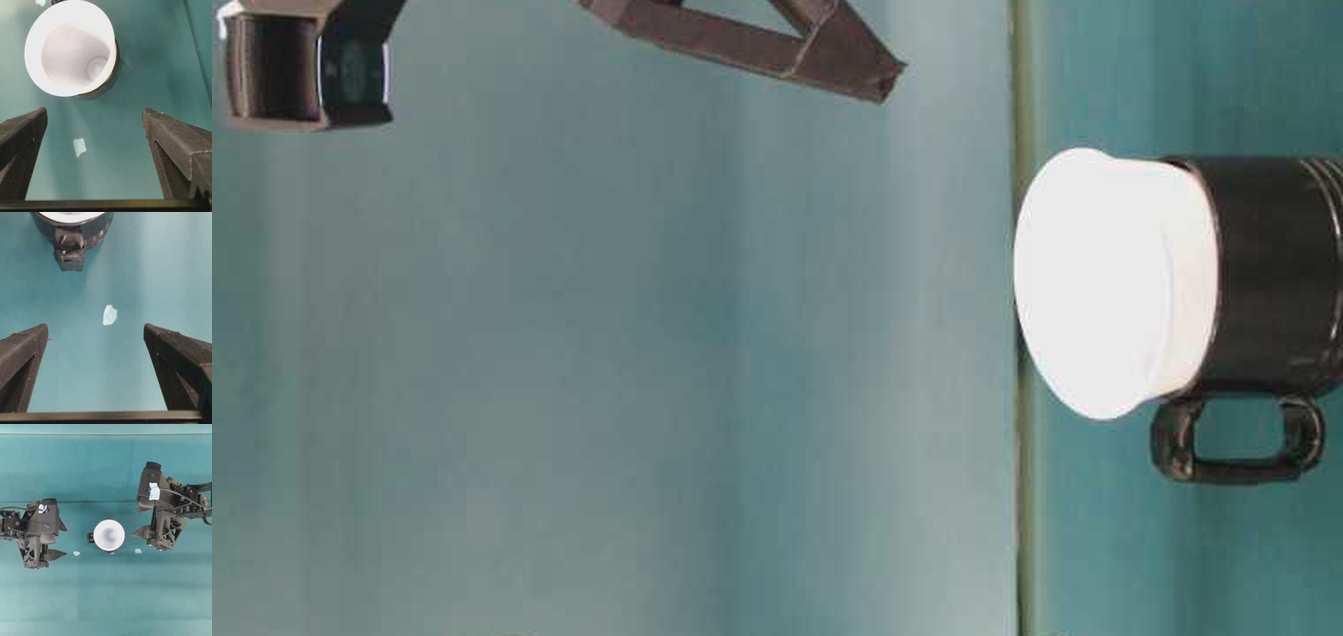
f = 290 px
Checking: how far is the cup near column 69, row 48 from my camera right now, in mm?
276
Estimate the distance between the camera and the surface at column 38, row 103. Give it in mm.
317
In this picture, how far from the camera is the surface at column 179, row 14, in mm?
318
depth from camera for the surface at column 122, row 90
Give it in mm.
315
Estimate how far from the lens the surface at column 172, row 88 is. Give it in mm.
313
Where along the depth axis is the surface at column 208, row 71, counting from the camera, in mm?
313
